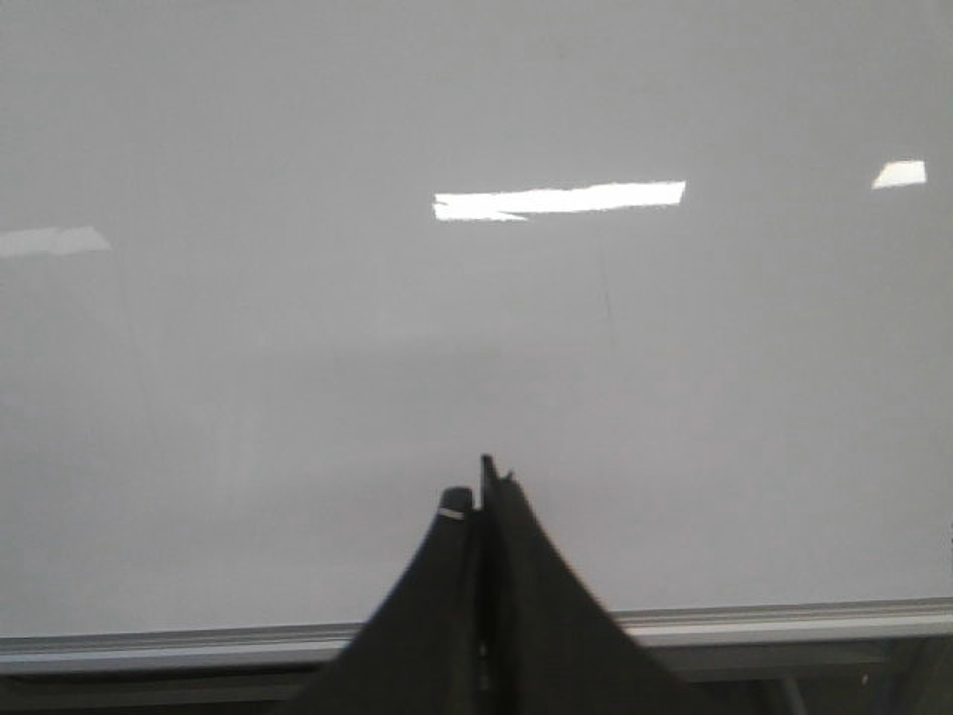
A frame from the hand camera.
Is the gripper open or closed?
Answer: It looks closed.
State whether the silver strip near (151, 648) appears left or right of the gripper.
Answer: Left!
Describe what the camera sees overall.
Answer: A large, glossy, pale grey-white surface that looks like a whiteboard fills most of the view, with bright light reflecting off it. A metallic ledge runs along its bottom edge, with a darker area below. Dark gripper fingers reach up from the bottom of the image.
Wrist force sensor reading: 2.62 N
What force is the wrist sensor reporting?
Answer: 2.62 N
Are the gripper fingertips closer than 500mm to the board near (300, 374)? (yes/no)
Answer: yes
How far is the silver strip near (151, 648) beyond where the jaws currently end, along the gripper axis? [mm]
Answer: That'd be 197mm.
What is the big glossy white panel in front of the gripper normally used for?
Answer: Writing or drawing with markers.
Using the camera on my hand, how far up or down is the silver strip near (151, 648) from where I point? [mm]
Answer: Should be 207mm down.
